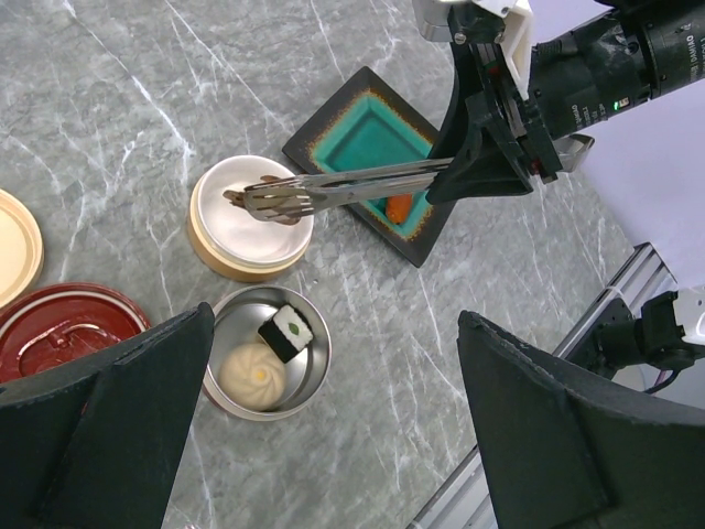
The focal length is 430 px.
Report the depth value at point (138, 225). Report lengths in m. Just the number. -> 0.398
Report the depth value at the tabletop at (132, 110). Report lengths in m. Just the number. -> 0.431
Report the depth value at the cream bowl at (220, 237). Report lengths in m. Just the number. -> 0.403
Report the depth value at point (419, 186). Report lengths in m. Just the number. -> 0.334
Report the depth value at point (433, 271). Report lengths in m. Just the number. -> 0.542
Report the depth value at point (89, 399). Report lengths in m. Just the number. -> 0.081
